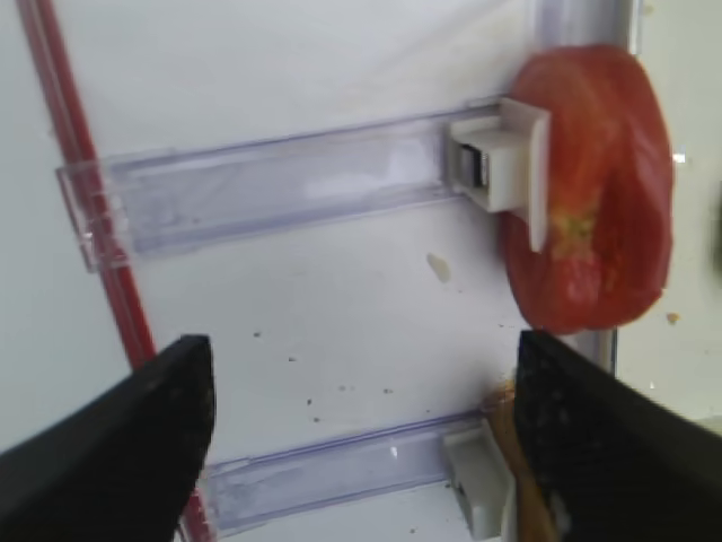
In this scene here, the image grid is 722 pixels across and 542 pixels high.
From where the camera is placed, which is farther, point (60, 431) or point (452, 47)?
point (452, 47)

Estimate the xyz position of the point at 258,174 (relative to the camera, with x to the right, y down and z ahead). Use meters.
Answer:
(-0.038, -0.026, 0.201)

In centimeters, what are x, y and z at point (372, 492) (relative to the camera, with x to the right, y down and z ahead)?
(0.5, 11.8, 26.4)

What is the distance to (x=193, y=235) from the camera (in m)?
0.207

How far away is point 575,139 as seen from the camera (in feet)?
0.500

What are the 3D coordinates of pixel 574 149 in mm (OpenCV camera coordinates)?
(59, -26, 153)

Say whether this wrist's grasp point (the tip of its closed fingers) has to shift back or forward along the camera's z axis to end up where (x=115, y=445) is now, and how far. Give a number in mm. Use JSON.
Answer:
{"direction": "back", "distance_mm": 44}

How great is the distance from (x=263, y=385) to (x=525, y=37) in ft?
0.558

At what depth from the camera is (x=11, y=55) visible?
0.582ft

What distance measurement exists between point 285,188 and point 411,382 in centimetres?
10.3

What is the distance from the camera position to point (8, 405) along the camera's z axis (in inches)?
8.78

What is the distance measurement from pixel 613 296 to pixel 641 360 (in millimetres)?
103

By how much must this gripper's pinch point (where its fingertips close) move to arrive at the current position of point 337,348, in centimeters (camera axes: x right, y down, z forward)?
(-1.1, 1.6, 11.2)

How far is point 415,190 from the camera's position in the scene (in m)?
0.211

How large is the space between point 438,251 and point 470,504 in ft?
0.325

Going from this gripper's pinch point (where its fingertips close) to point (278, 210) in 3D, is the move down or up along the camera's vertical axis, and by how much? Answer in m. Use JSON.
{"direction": "up", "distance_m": 0.041}

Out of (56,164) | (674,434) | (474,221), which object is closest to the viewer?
(674,434)

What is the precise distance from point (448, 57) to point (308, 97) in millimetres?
51

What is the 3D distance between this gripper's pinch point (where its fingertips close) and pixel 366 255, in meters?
0.100

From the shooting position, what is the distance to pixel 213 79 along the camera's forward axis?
7.38 inches

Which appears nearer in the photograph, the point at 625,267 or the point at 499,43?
the point at 625,267

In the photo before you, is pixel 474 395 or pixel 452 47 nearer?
pixel 452 47

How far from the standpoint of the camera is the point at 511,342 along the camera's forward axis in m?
0.244

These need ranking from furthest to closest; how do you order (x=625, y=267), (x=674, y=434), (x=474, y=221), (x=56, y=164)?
(x=474, y=221) → (x=56, y=164) → (x=625, y=267) → (x=674, y=434)

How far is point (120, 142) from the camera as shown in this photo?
0.628 ft

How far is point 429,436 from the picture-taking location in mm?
256

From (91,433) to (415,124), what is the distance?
15.3 cm
